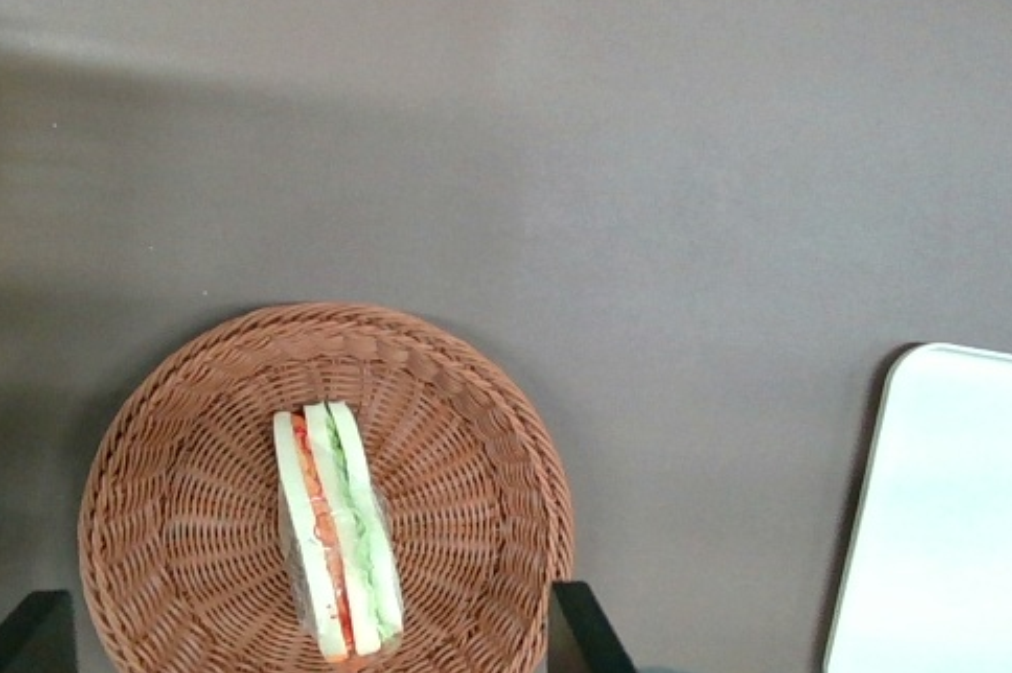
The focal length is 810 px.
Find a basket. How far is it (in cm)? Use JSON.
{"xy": [176, 519], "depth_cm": 51.7}
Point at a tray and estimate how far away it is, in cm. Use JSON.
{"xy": [990, 538], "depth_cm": 56.2}
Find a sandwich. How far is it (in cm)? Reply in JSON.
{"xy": [337, 529], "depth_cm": 44.3}
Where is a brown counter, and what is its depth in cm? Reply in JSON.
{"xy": [592, 120], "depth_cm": 52.4}
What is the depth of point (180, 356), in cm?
46.6
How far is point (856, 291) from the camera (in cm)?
54.4
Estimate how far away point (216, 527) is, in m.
0.517
